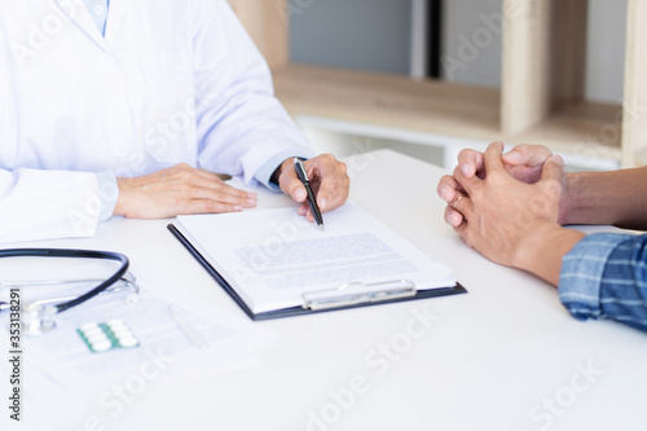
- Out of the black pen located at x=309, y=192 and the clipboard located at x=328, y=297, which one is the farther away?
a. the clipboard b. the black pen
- b
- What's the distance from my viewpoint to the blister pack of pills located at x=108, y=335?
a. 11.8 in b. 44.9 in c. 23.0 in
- b
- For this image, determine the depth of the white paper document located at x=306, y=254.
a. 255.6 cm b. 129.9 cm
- b
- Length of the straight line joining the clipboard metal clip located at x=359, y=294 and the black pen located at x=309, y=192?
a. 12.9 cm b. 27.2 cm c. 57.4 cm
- b
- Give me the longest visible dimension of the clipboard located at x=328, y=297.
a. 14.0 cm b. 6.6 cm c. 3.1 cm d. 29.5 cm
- d
